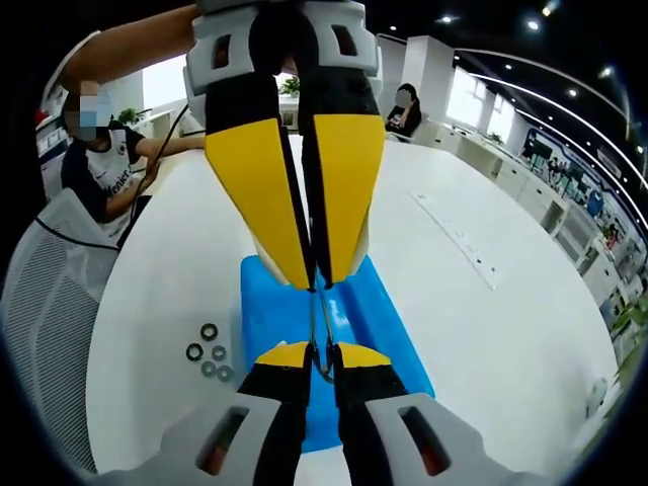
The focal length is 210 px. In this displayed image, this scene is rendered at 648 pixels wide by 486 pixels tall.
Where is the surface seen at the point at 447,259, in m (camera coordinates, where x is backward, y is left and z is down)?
(-0.297, -0.188, 0.019)

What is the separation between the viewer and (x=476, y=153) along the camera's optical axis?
2128 millimetres

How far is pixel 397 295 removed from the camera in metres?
0.24

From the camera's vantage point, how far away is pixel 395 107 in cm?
192.2

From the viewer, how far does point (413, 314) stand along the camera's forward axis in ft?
0.73

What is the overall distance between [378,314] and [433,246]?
194mm

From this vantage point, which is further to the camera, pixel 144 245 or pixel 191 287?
pixel 144 245

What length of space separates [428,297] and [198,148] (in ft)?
2.52

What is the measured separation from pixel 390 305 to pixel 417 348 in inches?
2.91

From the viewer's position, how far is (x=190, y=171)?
0.44 meters

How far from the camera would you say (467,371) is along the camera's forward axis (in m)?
0.17

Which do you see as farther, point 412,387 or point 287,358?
point 412,387

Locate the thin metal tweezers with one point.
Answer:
(321,328)

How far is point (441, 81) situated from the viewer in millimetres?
2835

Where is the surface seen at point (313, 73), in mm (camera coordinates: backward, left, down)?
(-52, 4, -56)

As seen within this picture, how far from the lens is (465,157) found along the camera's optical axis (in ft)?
7.41

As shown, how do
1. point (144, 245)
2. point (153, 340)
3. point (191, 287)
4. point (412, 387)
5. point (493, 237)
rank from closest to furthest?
point (412, 387) → point (153, 340) → point (191, 287) → point (144, 245) → point (493, 237)

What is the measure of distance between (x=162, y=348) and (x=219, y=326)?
0.236 ft
